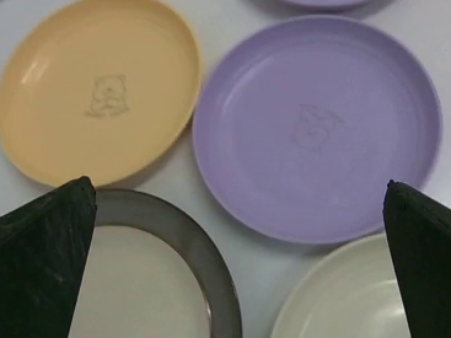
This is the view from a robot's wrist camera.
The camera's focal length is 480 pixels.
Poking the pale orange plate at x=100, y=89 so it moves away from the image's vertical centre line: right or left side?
right

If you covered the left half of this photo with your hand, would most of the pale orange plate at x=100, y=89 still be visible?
no

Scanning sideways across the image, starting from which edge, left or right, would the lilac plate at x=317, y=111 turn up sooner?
right

